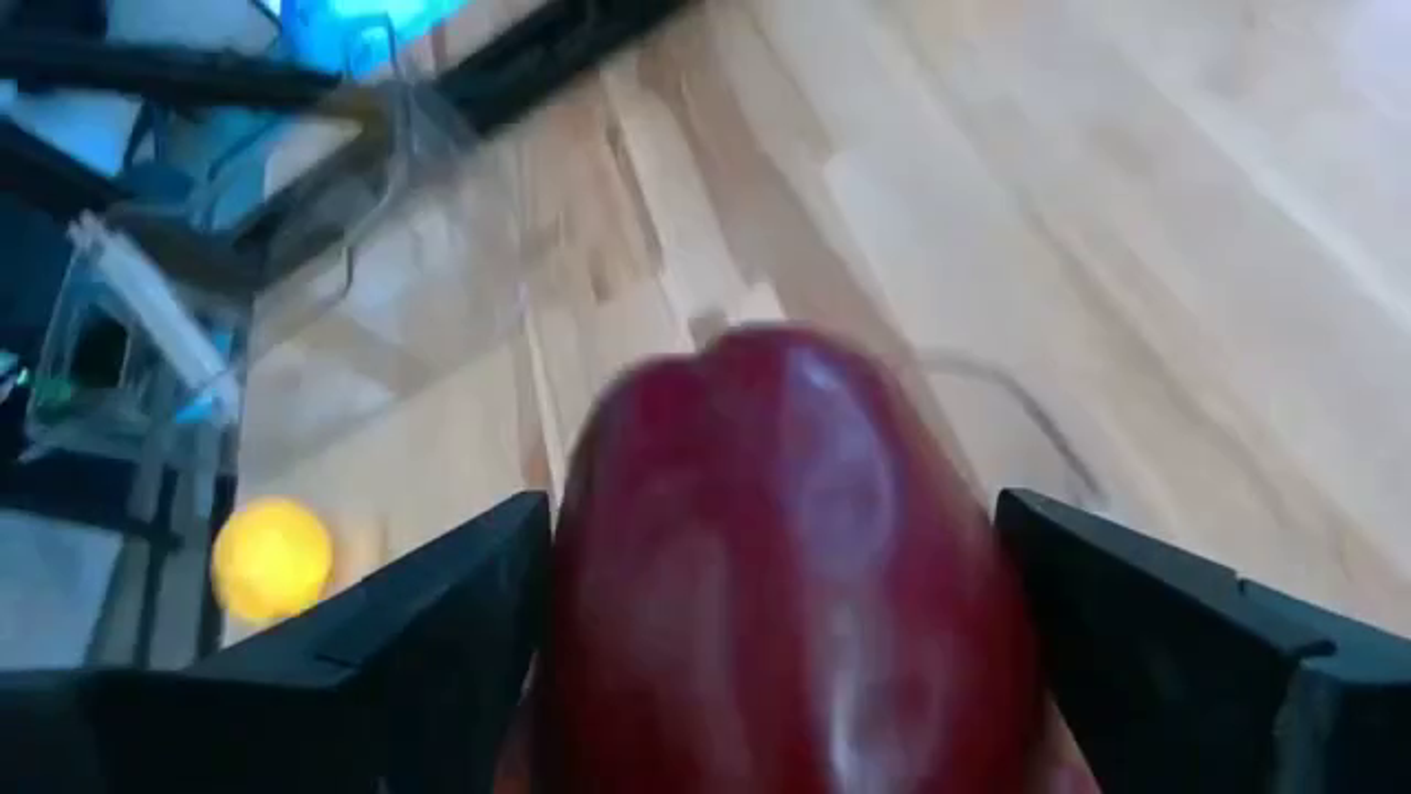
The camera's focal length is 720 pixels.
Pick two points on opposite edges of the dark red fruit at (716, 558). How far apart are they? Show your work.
Real size: about 6.0 cm
Edges: (556, 558), (1004, 558)
Apparent size = 1004 - 556 = 448 px
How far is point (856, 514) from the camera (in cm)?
8.3
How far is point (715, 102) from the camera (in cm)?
40.2
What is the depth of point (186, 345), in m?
0.474
